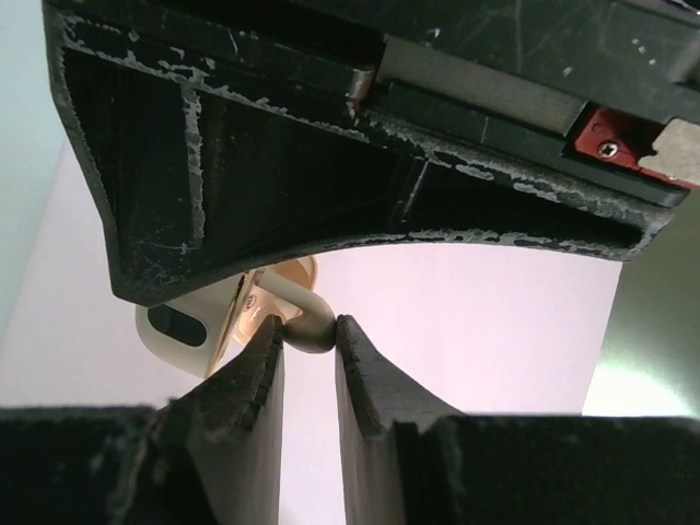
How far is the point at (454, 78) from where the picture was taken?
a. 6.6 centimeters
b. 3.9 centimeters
a. 6.6 centimeters
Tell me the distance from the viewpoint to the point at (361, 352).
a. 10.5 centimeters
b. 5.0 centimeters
a. 10.5 centimeters
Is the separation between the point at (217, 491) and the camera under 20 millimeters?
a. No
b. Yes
a. No
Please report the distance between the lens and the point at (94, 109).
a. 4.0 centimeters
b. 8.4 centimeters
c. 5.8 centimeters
b. 8.4 centimeters
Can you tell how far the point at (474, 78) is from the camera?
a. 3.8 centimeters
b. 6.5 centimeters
b. 6.5 centimeters
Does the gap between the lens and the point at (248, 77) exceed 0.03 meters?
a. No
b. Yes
b. Yes
